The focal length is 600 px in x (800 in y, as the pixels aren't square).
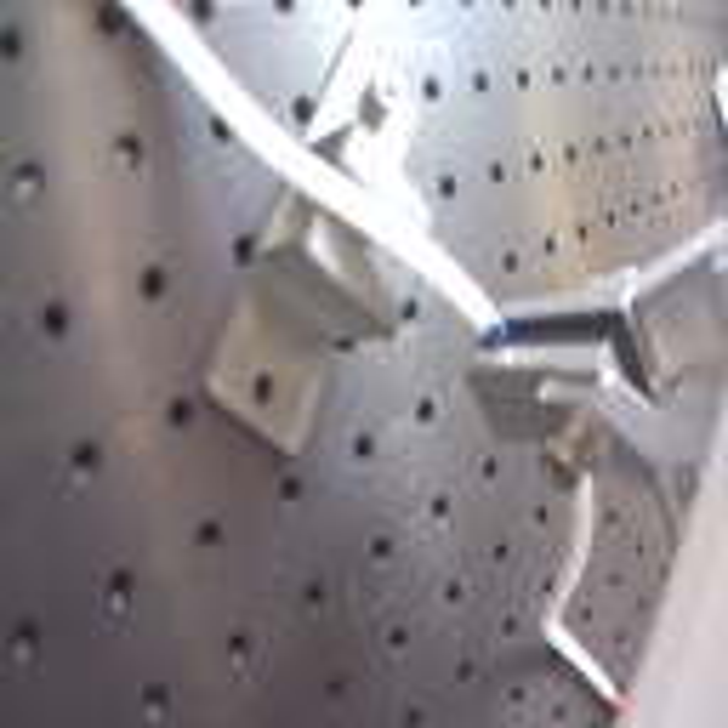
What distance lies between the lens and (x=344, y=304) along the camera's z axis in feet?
0.454

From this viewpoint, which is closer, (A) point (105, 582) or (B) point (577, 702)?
(A) point (105, 582)

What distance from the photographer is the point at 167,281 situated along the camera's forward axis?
0.442ft

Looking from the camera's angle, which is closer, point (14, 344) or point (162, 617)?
point (14, 344)

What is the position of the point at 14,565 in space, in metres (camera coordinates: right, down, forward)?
(-0.078, 0.033, 0.114)

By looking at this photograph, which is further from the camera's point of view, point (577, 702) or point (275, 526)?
point (577, 702)

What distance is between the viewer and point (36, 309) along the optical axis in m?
0.116

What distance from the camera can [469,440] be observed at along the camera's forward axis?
0.194 meters

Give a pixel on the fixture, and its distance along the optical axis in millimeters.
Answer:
[298, 287], 142 millimeters

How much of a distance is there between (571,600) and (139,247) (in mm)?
197

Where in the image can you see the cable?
[315, 179]

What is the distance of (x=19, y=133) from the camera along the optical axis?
0.112 meters

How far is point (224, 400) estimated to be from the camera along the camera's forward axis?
0.140 metres

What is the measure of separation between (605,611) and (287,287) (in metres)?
0.195

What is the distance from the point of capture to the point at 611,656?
0.850ft

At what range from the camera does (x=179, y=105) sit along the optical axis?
13.4 centimetres

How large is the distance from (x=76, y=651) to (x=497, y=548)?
0.474 feet

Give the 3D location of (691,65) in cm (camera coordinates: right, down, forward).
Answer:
(19.1, -13.6, 30.4)

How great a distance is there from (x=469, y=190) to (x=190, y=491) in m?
0.114
